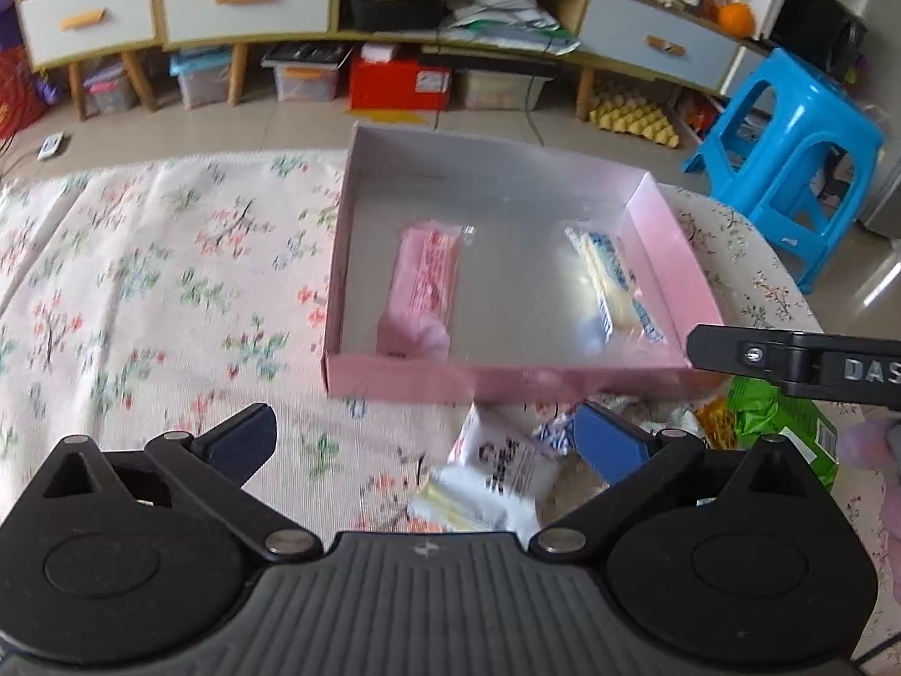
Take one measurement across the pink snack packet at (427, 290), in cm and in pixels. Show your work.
Real size: about 3.5 cm
Opposite edges: (390, 286), (453, 293)
Size in pixels = sqrt((453 - 390)^2 + (293 - 286)^2) = 63 px
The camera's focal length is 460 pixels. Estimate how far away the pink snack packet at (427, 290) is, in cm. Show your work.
Depth = focal length * real size / size in pixels = 460 * 3.5 / 63 = 25.6 cm
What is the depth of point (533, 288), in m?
0.307
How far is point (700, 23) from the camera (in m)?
0.825
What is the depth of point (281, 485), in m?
0.206
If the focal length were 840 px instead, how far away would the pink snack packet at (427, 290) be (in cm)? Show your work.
Depth = focal length * real size / size in pixels = 840 * 3.5 / 63 = 46.7 cm
